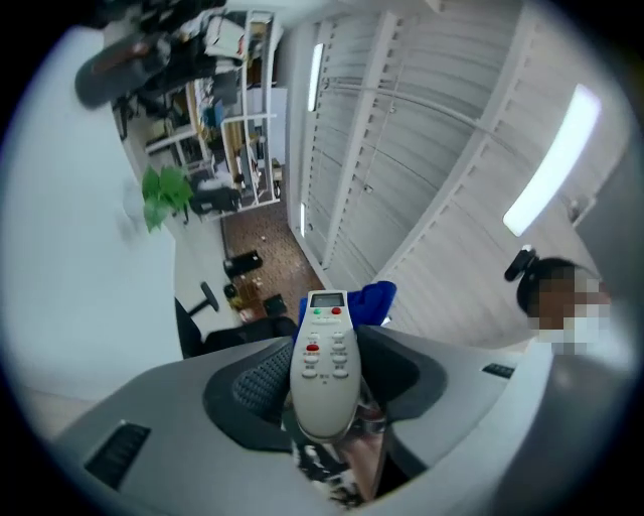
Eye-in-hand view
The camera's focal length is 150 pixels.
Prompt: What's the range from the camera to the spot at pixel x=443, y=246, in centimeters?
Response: The camera is 151.9 cm from the spot at pixel x=443, y=246.

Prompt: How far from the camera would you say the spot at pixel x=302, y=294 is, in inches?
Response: Close to 166.7 in.

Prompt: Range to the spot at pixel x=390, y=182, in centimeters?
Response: It's roughly 186.0 cm from the lens.

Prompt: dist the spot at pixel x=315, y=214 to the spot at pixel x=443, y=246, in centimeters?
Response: Looks like 329.3 cm.

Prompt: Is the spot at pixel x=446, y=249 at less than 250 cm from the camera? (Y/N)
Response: Y

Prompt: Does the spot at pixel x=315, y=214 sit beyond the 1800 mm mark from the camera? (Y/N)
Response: Y

